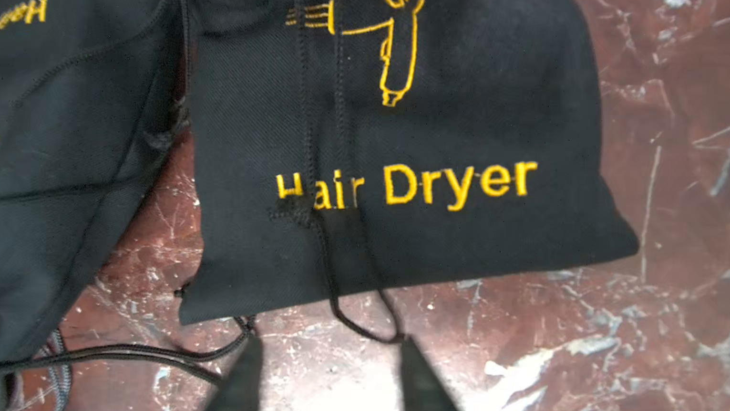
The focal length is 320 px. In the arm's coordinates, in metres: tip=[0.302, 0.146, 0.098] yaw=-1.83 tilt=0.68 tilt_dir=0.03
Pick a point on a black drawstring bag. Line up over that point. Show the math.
Black drawstring bag: at (395, 93)
Spot straight below the gripper: (366, 296)
Offset right in the picture ≈ 0.020 m
Offset up in the picture ≈ 0.084 m
Picture right, in the arm's axes = (cos(yaw), sin(yaw)) = (cos(-1.83), sin(-1.83)) = (-0.256, -0.967)
Picture up, in the arm's axes = (-sin(yaw), cos(yaw)) = (0.967, -0.256)
Move = offset right × picture right + offset up × picture up = 0.020 × (-0.256, -0.967) + 0.084 × (0.967, -0.256) = (0.076, -0.041) m
Goal = tip + move = (0.302, 0.146) + (0.076, -0.041) = (0.378, 0.105) m
Distance to move = √(0.076² + (-0.041)²) = 0.086 m
Lined up before moving (within 0.02 m)? 0.086 ≥ 0.02, so no
